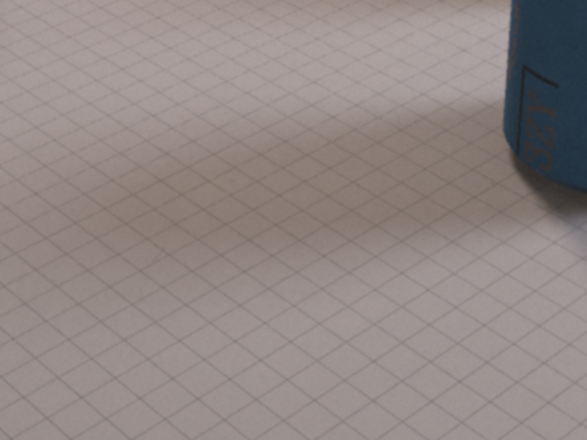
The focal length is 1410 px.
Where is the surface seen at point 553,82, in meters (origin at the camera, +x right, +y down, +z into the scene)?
(0.076, -0.040, 0.411)

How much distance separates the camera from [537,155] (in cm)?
42.9

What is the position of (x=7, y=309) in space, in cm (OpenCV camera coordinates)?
(-7.9, 2.5, 39.6)

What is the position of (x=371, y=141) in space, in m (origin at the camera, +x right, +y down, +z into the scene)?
(0.025, -0.026, 0.459)

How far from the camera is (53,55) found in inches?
20.07

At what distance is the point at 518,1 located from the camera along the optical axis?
414mm

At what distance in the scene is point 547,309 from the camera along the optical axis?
0.388 meters

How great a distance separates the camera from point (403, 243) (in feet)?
1.360

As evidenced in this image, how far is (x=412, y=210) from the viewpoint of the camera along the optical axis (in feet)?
1.403

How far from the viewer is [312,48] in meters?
0.508

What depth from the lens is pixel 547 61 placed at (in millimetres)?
409

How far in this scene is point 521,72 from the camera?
0.422m
